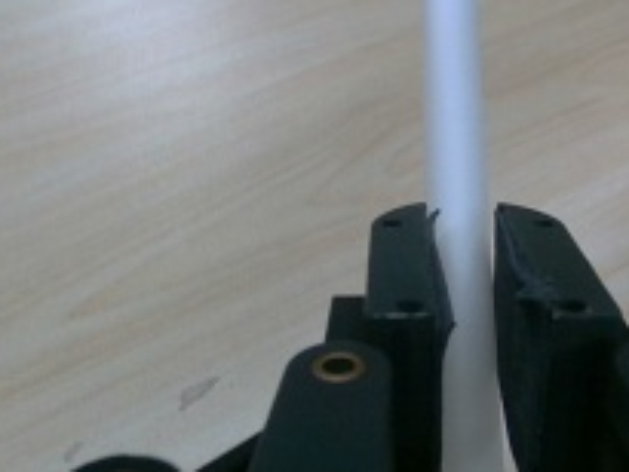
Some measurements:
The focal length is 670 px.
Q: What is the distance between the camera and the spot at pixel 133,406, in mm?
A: 178 mm
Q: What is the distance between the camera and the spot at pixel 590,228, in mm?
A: 186 mm
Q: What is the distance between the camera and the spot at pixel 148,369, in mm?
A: 182 mm
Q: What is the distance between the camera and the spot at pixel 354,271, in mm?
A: 189 mm
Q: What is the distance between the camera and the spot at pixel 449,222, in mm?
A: 110 mm
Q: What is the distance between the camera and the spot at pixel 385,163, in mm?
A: 206 mm
